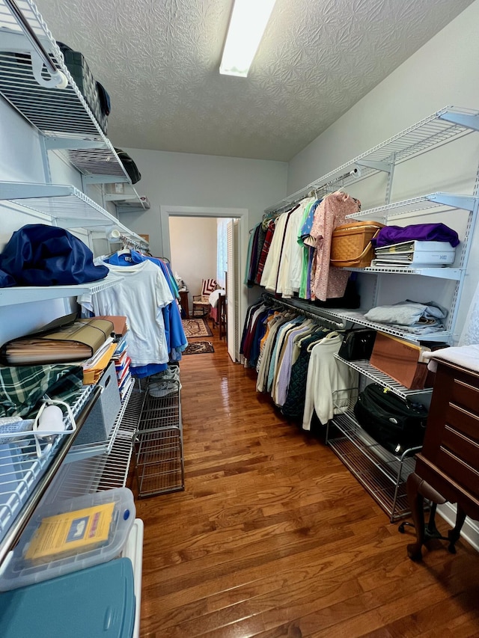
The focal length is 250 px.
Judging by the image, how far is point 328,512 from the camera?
153cm

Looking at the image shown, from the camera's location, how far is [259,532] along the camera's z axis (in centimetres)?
142

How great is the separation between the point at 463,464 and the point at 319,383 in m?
1.05

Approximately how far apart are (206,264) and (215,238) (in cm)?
73

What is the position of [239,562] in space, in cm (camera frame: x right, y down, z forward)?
(0, 124, 128)

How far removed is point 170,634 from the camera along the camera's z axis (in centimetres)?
103

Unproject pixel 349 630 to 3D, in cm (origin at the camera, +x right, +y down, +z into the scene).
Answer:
(46, 130, 104)

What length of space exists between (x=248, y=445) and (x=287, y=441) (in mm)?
342

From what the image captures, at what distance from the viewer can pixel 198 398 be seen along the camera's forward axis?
9.22ft

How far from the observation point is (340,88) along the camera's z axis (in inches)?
70.1

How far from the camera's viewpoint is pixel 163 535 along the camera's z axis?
1.41 meters

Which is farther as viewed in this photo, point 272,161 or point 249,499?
point 272,161

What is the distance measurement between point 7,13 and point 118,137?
84.2 inches

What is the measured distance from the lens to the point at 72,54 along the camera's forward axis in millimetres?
928

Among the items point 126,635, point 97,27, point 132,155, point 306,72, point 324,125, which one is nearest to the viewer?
point 126,635

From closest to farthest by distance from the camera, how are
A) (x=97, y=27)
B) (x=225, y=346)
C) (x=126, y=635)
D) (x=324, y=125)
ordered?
1. (x=126, y=635)
2. (x=97, y=27)
3. (x=324, y=125)
4. (x=225, y=346)

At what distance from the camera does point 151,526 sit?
145 centimetres

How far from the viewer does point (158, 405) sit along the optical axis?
2039mm

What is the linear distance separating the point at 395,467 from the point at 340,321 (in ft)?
3.69

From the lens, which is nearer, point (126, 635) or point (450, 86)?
point (126, 635)

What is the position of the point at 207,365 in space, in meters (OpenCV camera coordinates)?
(-0.47, 0.68, 3.68)

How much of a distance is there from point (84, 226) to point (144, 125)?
5.23ft

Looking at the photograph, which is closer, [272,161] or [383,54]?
[383,54]
